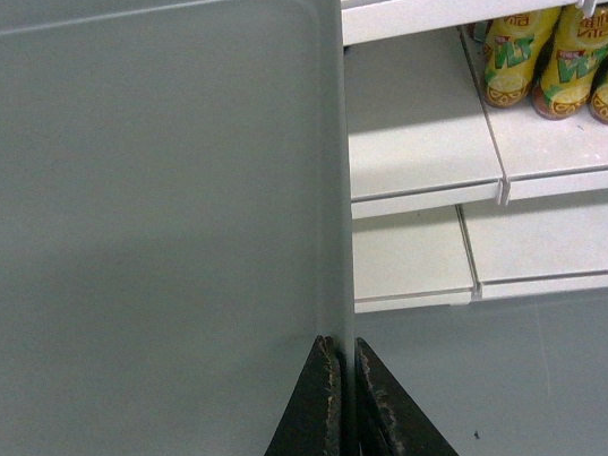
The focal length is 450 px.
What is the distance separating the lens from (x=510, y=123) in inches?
26.21

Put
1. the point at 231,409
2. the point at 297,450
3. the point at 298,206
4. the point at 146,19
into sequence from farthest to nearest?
the point at 146,19 → the point at 298,206 → the point at 231,409 → the point at 297,450

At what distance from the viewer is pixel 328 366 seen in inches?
3.35

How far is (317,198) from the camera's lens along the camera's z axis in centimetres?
13.2

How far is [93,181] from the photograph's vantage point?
0.141 m

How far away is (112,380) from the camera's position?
10.7cm

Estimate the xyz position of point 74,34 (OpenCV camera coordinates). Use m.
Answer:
(-0.092, -0.077, 0.181)

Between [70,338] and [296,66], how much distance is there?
0.365ft

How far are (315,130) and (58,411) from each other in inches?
4.18

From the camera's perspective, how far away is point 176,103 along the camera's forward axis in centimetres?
15.3

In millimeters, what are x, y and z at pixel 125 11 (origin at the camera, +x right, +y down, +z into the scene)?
(-72, -87, 183)

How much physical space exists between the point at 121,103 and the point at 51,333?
82 millimetres

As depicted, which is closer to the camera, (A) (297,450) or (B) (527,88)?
(A) (297,450)

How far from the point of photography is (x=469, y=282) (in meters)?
0.804

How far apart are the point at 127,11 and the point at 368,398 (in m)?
0.177

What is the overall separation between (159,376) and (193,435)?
16 mm

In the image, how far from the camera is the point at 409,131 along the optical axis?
690 millimetres

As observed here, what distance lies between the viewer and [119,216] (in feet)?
0.434

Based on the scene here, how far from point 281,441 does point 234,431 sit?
0.125ft

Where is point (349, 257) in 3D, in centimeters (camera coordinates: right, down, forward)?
(1.0, 0.7, 10.6)

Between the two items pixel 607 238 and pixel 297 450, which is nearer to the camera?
pixel 297 450

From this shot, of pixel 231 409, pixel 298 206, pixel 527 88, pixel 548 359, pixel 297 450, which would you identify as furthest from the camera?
pixel 548 359

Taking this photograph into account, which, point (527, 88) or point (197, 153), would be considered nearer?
point (197, 153)
